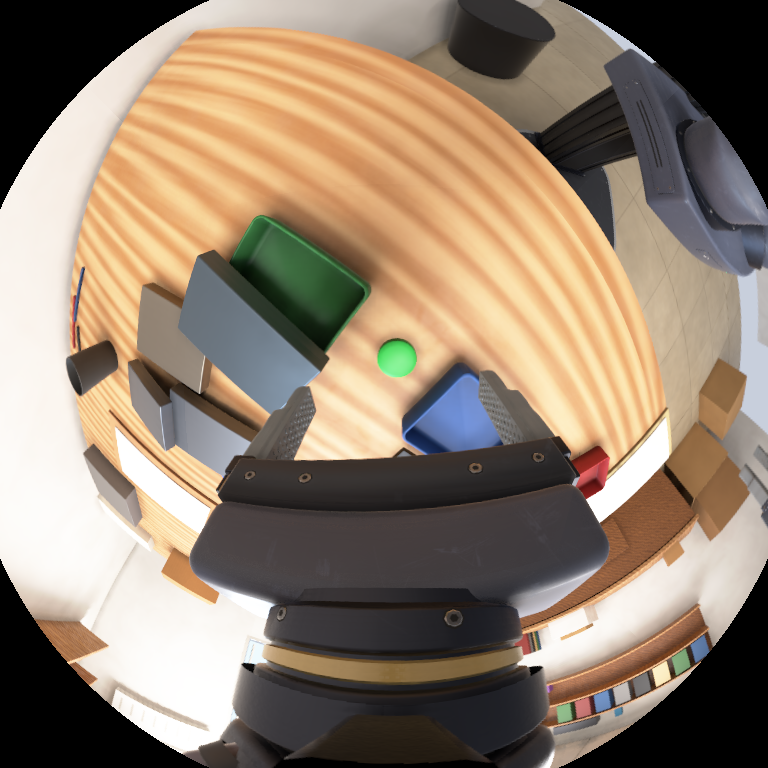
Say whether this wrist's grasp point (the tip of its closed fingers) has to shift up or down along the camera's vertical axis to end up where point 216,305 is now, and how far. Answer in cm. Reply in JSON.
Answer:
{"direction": "up", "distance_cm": 7.2}

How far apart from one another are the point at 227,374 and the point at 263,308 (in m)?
0.10

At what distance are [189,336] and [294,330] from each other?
13.0 cm

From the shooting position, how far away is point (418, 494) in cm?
6.2

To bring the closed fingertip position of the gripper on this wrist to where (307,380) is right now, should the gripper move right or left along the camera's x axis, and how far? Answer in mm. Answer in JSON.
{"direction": "left", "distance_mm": 72}

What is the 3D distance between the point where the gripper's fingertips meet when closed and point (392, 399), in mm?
120

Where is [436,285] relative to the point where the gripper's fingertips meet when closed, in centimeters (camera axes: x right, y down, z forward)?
(4.3, -9.9, 6.3)

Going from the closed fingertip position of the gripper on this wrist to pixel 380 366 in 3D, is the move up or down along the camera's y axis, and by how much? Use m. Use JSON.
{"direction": "up", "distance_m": 0.023}

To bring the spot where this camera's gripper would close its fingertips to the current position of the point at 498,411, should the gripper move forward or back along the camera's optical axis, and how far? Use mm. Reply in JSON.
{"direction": "back", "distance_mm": 39}

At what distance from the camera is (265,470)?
0.245 ft

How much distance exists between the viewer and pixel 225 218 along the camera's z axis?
0.639ft

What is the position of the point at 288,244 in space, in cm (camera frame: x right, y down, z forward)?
(-9.3, -13.5, 20.9)

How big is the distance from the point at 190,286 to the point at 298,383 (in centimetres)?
13.9

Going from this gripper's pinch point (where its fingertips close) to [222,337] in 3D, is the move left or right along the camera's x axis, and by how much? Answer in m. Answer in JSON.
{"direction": "left", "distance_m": 0.156}

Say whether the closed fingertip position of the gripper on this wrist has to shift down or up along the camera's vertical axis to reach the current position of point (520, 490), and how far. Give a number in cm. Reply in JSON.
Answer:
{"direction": "down", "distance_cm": 2.3}

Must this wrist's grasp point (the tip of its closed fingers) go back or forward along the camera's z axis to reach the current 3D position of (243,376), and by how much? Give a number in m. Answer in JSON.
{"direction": "forward", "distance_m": 0.061}

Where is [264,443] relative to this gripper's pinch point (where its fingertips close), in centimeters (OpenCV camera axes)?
(-6.3, 2.3, -5.5)

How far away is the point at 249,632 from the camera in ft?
4.00

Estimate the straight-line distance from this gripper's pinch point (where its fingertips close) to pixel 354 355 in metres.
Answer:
0.11

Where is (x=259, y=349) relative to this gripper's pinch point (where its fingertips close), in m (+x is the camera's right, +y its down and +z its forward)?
(-0.113, -0.035, 0.035)
